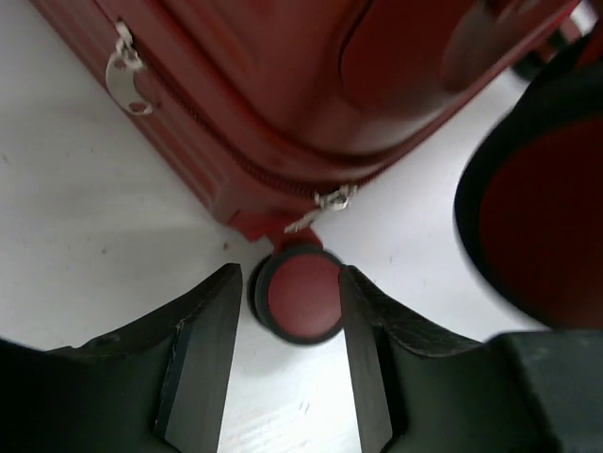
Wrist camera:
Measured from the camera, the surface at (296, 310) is 21 cm away.
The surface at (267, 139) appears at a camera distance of 11 cm.
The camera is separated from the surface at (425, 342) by 7 cm.
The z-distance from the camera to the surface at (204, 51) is 10 cm.
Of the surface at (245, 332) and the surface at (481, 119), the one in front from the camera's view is the surface at (245, 332).
